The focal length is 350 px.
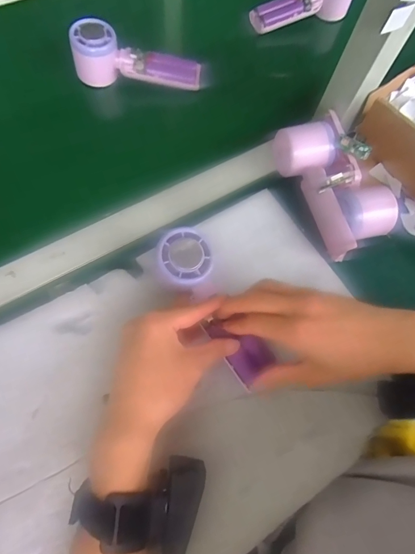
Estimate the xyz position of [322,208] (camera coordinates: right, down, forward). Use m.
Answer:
(0.129, -0.077, 0.396)

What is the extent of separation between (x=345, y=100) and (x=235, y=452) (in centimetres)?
39.8

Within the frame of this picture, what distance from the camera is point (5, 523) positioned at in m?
0.269

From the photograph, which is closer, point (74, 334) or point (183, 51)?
point (74, 334)

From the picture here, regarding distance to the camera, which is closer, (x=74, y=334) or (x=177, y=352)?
(x=177, y=352)

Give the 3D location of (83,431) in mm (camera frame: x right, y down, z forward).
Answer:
(-111, 139, 307)

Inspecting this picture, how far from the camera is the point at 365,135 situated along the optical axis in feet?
1.454

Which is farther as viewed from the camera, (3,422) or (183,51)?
(183,51)

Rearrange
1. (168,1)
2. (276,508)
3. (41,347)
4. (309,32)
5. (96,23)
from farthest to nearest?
(168,1) → (309,32) → (96,23) → (41,347) → (276,508)

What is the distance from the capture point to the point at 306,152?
412 millimetres

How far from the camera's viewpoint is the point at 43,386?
31.7 centimetres

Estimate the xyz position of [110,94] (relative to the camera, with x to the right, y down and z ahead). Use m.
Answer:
(-0.139, -0.259, 0.501)

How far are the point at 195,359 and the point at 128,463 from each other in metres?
0.088

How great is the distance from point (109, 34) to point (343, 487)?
0.574m

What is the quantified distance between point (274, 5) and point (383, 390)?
551mm

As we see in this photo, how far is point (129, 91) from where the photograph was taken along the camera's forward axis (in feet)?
1.671

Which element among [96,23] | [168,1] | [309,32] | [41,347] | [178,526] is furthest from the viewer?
[168,1]

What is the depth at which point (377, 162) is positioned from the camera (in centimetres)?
45.1

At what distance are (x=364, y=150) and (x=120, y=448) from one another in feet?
1.253

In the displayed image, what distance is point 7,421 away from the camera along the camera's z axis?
0.984 ft

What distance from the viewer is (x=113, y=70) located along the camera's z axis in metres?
0.466

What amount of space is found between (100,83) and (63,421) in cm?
42.3

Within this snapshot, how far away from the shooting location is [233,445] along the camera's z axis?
1.008 ft
